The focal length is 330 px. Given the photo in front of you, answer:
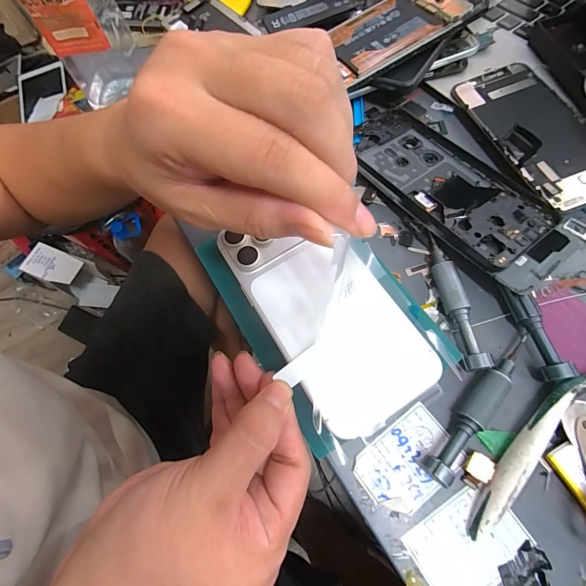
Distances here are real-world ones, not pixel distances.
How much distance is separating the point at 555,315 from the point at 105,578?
0.289 metres

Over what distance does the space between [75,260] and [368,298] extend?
38.90 inches

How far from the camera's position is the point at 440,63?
288 mm

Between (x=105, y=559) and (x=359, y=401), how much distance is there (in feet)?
0.457

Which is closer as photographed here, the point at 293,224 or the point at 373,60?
the point at 293,224

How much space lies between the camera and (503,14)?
313 millimetres

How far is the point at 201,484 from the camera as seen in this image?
152mm

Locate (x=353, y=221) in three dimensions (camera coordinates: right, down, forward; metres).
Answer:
(0.025, -0.030, 0.135)

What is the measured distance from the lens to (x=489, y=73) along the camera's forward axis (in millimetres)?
287

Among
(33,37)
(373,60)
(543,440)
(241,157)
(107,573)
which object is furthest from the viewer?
(33,37)

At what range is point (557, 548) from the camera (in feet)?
0.597

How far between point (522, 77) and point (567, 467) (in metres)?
0.302

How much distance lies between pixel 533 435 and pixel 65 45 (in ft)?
1.392

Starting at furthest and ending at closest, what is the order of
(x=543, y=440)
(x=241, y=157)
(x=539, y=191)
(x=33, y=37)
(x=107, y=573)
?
(x=33, y=37) > (x=539, y=191) > (x=543, y=440) > (x=107, y=573) > (x=241, y=157)

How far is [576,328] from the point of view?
8.73 inches

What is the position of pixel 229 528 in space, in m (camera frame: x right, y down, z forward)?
(-0.030, 0.108, 0.154)

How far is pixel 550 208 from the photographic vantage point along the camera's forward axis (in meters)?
0.237

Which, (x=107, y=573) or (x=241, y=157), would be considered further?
(x=107, y=573)

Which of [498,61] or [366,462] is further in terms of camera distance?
[498,61]

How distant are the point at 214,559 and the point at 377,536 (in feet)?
0.306

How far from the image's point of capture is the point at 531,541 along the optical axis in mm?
183

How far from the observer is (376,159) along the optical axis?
0.885 feet

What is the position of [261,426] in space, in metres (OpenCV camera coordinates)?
(-0.016, 0.066, 0.165)
